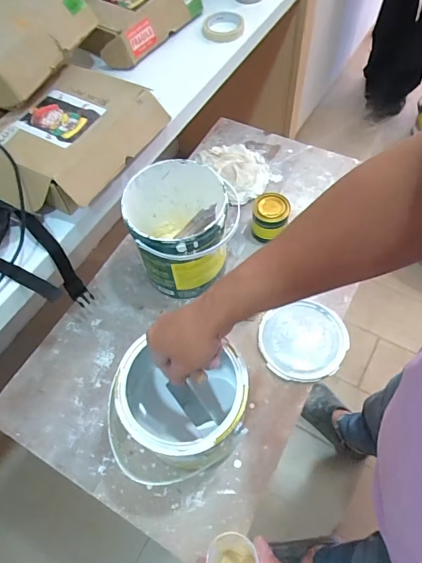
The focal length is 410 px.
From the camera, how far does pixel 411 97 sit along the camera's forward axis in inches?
73.58

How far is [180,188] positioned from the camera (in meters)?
0.758

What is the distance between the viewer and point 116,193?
0.732 metres

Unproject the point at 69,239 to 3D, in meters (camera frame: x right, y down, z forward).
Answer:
(-0.242, -0.071, 0.683)

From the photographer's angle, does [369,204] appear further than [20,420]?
No

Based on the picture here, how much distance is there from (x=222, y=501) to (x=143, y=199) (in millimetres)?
526

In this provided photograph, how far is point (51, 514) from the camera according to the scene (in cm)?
117.2

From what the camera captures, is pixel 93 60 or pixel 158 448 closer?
pixel 158 448

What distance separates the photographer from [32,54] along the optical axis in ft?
2.305

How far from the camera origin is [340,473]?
119.6cm

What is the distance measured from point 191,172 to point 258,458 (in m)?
0.491

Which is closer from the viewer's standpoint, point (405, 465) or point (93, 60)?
point (405, 465)

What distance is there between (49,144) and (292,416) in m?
0.612

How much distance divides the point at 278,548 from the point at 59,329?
82.6 cm

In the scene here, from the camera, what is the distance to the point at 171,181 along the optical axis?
0.741m

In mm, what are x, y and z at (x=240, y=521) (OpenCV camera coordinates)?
(43, 354, 598)

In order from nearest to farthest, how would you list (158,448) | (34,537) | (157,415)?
(158,448) → (157,415) → (34,537)

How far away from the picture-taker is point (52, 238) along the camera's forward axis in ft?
2.162

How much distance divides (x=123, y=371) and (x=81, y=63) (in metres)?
0.752

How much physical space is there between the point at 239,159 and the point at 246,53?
1.015 ft

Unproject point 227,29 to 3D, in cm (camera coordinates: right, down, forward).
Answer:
(3.7, -59.0, 94.8)

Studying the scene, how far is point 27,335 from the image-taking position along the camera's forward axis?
1.549 meters

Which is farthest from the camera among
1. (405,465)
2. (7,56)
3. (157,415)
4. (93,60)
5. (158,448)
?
(93,60)
